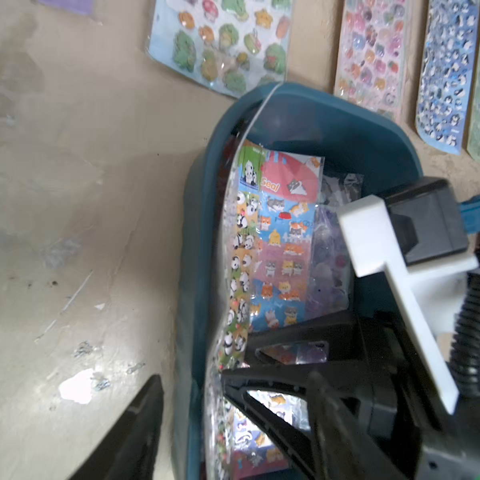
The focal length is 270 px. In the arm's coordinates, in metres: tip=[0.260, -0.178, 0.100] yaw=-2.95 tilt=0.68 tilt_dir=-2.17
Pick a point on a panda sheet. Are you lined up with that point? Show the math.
Panda sheet: at (242, 258)
Spot straight below the gripper: (171, 317)
Offset right in the picture ≈ 0.045 m
Offset up in the picture ≈ 0.033 m
Picture right, in the arm's axes = (cos(yaw), sin(yaw)) = (cos(-2.95), sin(-2.95)) = (-0.982, -0.190)
Picture up, in the arm's axes = (-sin(yaw), cos(yaw)) = (0.190, -0.982)
Move = offset right × picture right + offset up × picture up = 0.045 × (-0.982, -0.190) + 0.033 × (0.190, -0.982) = (-0.038, -0.041) m
Goal = tip + move = (0.260, -0.178) + (-0.038, -0.041) = (0.222, -0.219) m
Length of the move = √((-0.038)² + (-0.041)²) = 0.056 m
Lined up (within 0.02 m)? 0.056 ≥ 0.02, so no
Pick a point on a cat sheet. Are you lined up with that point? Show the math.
Cat sheet: at (285, 249)
Spot straight below the gripper: (171, 317)
Offset right in the picture ≈ 0.081 m
Offset up in the picture ≈ 0.037 m
Picture right, in the arm's axes = (cos(yaw), sin(yaw)) = (cos(-2.95), sin(-2.95)) = (-0.982, -0.190)
Picture up, in the arm's axes = (-sin(yaw), cos(yaw)) = (0.190, -0.982)
Move = offset right × picture right + offset up × picture up = 0.081 × (-0.982, -0.190) + 0.037 × (0.190, -0.982) = (-0.073, -0.052) m
Goal = tip + move = (0.260, -0.178) + (-0.073, -0.052) = (0.187, -0.230) m
Length of the move = √((-0.073)² + (-0.052)²) = 0.090 m
Lined up (within 0.02 m)? 0.090 ≥ 0.02, so no
